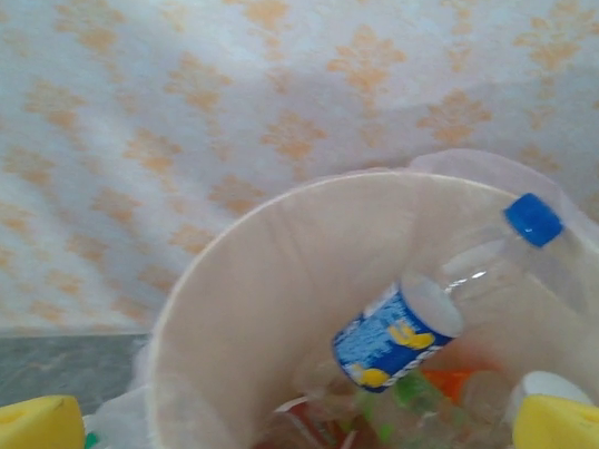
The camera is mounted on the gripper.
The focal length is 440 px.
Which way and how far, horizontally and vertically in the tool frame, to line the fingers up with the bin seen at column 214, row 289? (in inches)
left 2.3 and down 3.3
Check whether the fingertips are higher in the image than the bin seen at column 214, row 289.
no
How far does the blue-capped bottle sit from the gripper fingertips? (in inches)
8.2
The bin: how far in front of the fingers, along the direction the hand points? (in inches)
7.6
